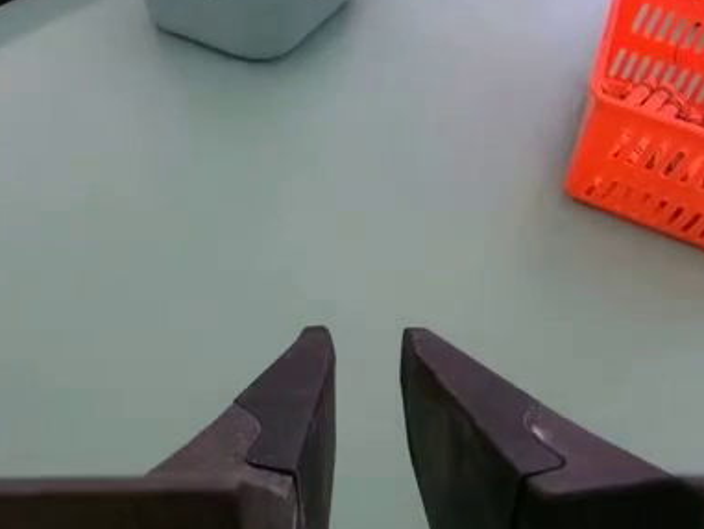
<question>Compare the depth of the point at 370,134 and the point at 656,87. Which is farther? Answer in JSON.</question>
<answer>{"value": "point at 656,87"}</answer>
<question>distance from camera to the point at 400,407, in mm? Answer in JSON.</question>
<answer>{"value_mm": 208}</answer>
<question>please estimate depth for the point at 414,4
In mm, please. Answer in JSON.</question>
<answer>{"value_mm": 404}</answer>
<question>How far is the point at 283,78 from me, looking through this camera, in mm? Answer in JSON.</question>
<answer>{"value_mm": 323}</answer>
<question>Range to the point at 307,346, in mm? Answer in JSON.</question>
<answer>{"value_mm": 97}</answer>
